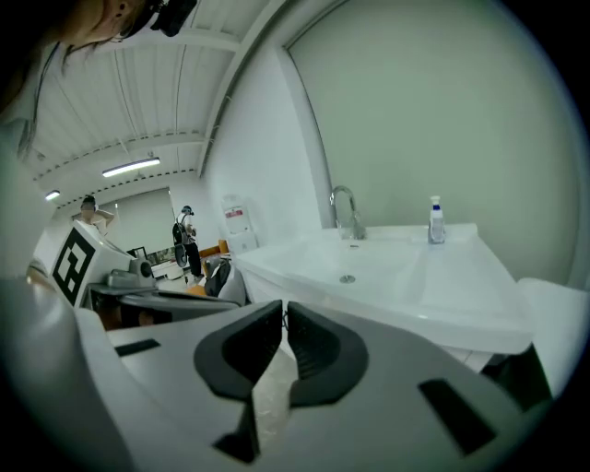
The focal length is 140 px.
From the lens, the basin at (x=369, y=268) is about 21.3 in away.
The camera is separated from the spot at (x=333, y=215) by 37.2 in.
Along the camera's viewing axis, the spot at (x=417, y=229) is 18.1 in out.
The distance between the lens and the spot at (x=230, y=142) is 62.8 in.
